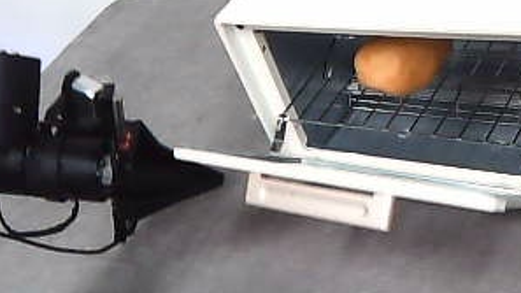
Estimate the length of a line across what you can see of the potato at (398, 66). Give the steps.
Real size ≈ 7.0 cm
Opposite edges: (355, 66), (442, 66)
Size in pixels = 442 − 355 = 87 px
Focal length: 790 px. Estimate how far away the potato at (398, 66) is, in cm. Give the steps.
Distance = focal length × real size / size in pixels = 790 × 7.0 / 87 = 63.6 cm
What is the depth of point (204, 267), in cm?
77.5
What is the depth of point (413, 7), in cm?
58.9
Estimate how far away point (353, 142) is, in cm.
74.5
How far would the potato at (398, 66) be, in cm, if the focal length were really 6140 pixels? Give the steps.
Distance = focal length × real size / size in pixels = 6140 × 7.0 / 87 = 494.0 cm
